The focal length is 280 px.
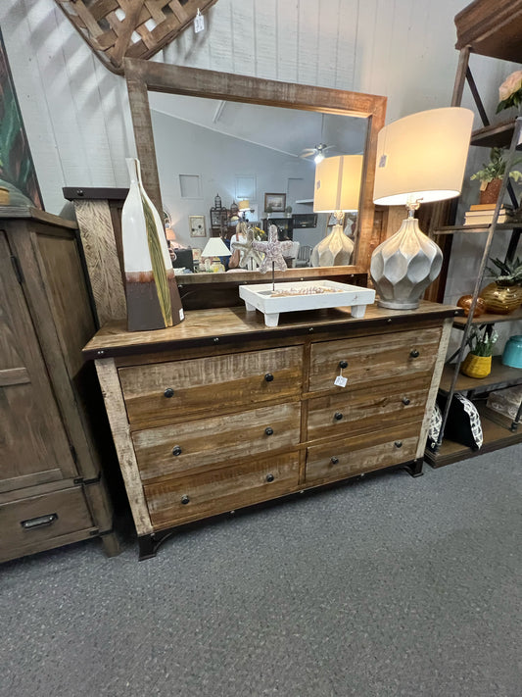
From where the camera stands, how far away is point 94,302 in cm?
123

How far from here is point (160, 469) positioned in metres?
1.06

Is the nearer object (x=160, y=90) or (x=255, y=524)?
(x=160, y=90)

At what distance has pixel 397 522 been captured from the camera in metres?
1.31

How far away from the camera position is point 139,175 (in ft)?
2.97

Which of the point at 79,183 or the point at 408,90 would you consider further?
the point at 408,90

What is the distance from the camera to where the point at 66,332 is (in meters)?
0.94

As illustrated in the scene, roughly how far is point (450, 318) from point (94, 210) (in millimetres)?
1541

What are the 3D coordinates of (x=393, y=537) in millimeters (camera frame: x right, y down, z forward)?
(581, 831, 1247)

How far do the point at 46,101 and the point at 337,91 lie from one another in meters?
1.16

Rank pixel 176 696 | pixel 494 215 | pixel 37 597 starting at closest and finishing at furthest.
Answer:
1. pixel 176 696
2. pixel 37 597
3. pixel 494 215

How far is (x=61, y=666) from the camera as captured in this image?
88 centimetres

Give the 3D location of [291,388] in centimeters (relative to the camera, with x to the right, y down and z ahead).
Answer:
(12, 16, 112)

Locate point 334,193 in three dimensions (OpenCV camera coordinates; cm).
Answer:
(35, -74, 135)

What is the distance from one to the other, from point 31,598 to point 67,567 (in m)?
0.12

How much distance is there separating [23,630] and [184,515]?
60 centimetres

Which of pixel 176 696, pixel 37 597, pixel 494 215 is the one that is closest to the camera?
pixel 176 696

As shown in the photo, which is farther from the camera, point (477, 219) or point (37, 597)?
point (477, 219)

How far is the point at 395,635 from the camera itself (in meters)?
0.93

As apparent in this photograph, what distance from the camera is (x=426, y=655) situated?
888 millimetres

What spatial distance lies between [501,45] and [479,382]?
1640 mm

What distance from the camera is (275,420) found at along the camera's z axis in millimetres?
1155

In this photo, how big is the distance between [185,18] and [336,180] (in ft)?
2.71
